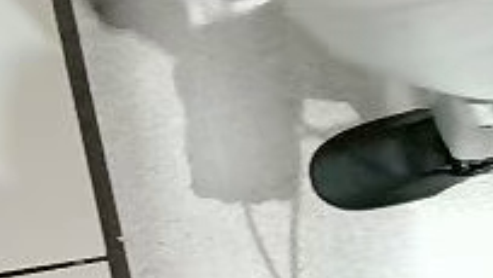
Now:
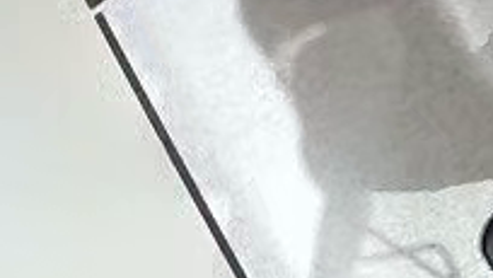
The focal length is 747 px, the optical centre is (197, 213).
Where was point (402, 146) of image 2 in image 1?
[270, 50]
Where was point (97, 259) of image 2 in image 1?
out of view
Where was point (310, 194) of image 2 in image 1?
[176, 71]
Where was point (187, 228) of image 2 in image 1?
[42, 63]
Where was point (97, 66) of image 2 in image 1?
out of view
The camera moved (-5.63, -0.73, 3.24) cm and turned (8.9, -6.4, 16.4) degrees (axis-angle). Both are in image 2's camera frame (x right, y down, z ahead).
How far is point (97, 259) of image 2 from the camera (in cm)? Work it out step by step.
In image 1: out of view, so can't triangulate
Estimated depth ≈ 38.5 cm
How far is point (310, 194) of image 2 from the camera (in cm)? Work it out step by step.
In image 1: (176, 71)
Lens distortion: small
Without the rotation = (176, 71) rotated by (-8.9, 6.4, -16.4) degrees = (236, 187)
Disparity in x = 236 - 310 = -74 px
Pixels from centre = 236 - 197 = 39 px
Depth = (focal length · move right - pixels from centre · move ahead) / disparity = (747 · (-5.63) - 39 · 3.24) / (-74) = (-4205.61 - 126.36) / (-74) = -4331.97 / (-74) = 58.5 cm
